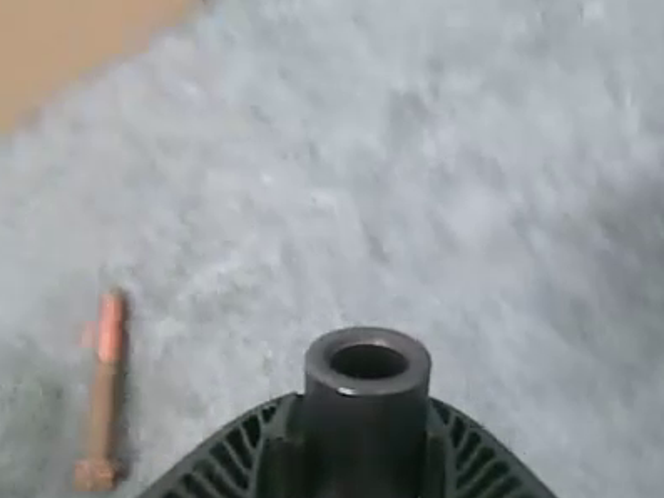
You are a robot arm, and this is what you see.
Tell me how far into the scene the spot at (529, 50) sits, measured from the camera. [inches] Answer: Its depth is about 11in.
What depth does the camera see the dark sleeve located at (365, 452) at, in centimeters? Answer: Close to 11cm.
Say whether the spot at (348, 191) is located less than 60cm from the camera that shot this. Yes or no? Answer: yes
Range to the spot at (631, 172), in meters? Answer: The camera is 0.25m from the spot at (631, 172).
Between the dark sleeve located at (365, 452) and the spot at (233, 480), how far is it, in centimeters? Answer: The distance is about 2cm.
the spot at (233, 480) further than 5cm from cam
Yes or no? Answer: yes
